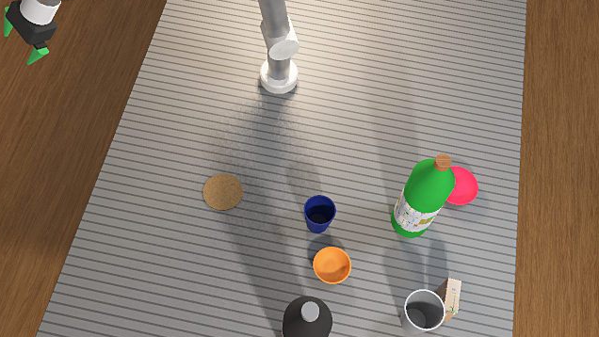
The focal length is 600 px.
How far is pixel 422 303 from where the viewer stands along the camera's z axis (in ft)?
4.22

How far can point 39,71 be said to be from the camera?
2.51 m

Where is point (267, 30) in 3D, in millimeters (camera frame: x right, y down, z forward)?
(-74, -313, 1363)

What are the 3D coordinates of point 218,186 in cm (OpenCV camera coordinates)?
(-19.1, 4.4, 142.6)

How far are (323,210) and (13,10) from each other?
0.76 meters

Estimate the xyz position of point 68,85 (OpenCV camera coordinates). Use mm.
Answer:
(-960, -346, 2488)

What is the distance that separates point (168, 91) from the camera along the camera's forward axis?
5.051ft

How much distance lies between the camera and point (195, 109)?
1.52 meters

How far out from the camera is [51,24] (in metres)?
1.14

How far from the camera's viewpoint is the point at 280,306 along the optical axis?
1.31 m

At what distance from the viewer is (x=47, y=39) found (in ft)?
3.83

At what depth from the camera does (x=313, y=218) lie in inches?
55.15

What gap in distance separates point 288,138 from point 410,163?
30.4 cm

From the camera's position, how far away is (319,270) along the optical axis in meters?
1.34

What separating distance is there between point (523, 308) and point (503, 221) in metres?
0.89
